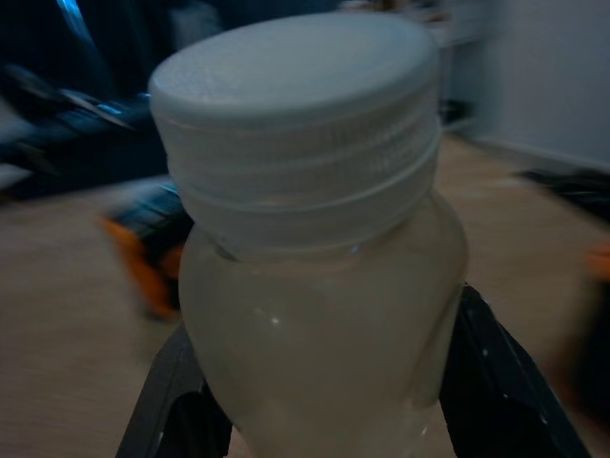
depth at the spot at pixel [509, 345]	7 centimeters
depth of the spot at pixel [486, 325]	7 centimeters
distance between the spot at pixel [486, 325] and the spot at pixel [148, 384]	6 centimeters
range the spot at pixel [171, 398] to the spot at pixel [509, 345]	6 centimeters
